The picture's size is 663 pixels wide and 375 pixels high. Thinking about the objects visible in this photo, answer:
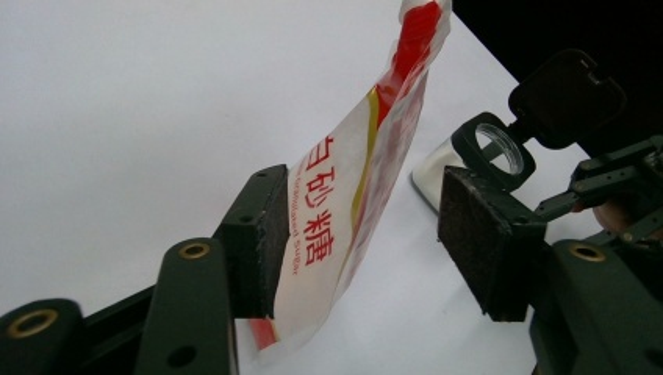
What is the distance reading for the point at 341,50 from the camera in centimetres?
42.2

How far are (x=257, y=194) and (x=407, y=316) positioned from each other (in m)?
0.23

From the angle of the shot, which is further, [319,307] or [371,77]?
[371,77]

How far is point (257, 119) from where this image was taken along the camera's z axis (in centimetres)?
31.5

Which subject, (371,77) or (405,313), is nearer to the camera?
(405,313)

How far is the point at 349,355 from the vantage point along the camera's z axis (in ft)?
0.80

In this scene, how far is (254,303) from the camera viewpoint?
0.260 ft

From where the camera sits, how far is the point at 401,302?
0.28m

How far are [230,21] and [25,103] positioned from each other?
0.21 m

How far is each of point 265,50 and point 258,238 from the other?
1.096 feet

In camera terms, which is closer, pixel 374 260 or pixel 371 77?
pixel 374 260

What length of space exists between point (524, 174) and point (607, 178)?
0.06 metres

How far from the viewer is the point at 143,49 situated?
0.985 ft

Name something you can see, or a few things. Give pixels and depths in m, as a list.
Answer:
- pouch (355,174): 0.154 m

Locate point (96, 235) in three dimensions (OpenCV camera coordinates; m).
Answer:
(-0.150, 0.030, 0.215)

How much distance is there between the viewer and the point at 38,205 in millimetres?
210

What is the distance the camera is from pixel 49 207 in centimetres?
21.2

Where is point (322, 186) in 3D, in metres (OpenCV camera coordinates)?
(-0.004, -0.001, 0.171)
